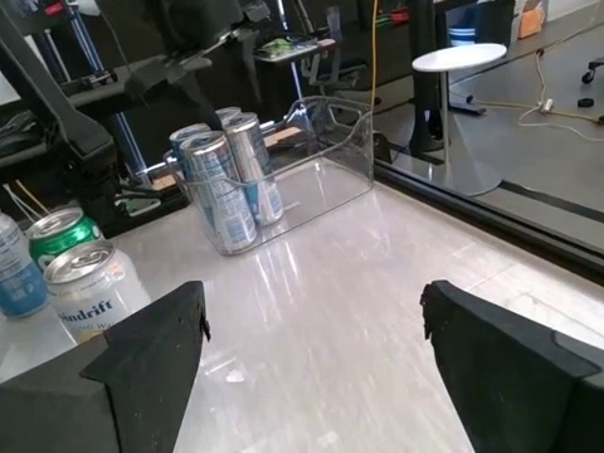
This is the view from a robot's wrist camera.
Query: Which has fewer pixel columns between it and the image's right edge: the silver can at [97, 293] or the blue-and-silver can at [219, 195]?
Result: The blue-and-silver can.
Query: Placing cropped thumbnails of the blue-and-silver can at [219, 195] and the green can at [66, 228] side by side in their original left-to-right order, which would be at the right end, the blue-and-silver can at [219, 195] or the green can at [66, 228]?
Result: The blue-and-silver can.
Query: Turned upside down, would this picture show the silver can at [97, 293] on the gripper's left?
Result: No.
